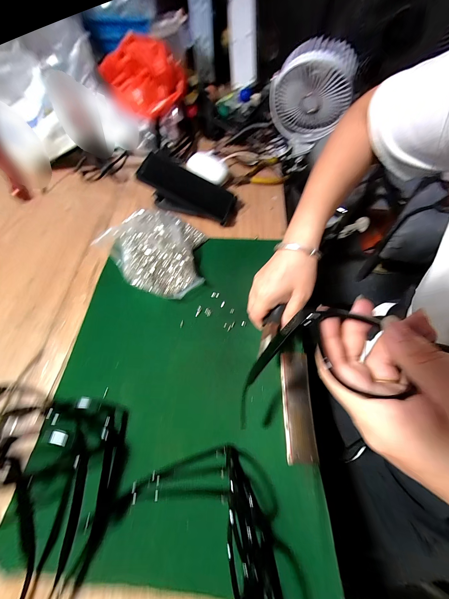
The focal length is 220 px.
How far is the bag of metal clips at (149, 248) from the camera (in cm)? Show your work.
Edges: (130, 214), (197, 287)
Actual size ≈ 15.9 cm
Apparent size = √((197 - 130)² + (287 - 214)²) = 99 px
Depth = focal length × actual size / apparent size = 220 × 15.9 / 99 = 35.3 cm
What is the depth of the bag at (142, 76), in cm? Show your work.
Edges: (120, 42), (176, 105)
Actual size ≈ 18.7 cm
Apparent size = √((176 - 120)² + (105 - 42)²) = 84 px
Depth = focal length × actual size / apparent size = 220 × 18.7 / 84 = 49.0 cm
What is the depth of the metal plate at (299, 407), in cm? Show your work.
Edges: (295, 350), (304, 464)
Actual size ≈ 13.8 cm
Apparent size = √((304 - 295)² + (464 - 350)²) = 114 px
Depth = focal length × actual size / apparent size = 220 × 13.8 / 114 = 26.6 cm
